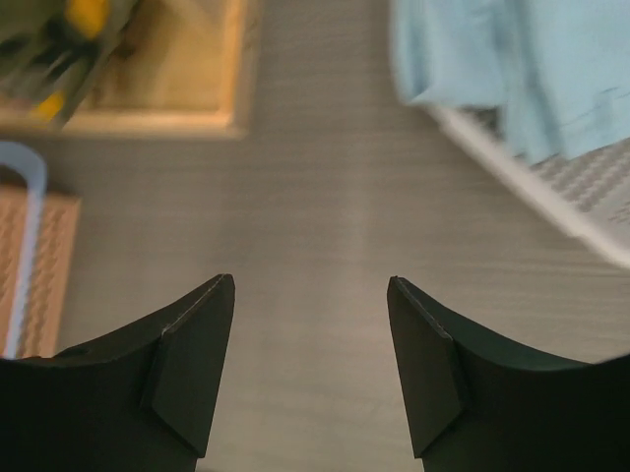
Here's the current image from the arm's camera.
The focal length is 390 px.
<question>Find the distance between the spot at pixel x=608, y=405 and the camera. Answer in cm.</question>
<answer>about 4.3 cm</answer>
<question>What is the depth value of the spot at pixel x=312, y=432, in cm?</question>
<answer>about 46.1 cm</answer>
<question>i need the depth for the spot at pixel x=16, y=335
Answer in cm.</question>
<answer>about 49.5 cm</answer>
<question>Find the depth of the spot at pixel x=371, y=168. Answer in cm.</question>
<answer>about 45.3 cm</answer>
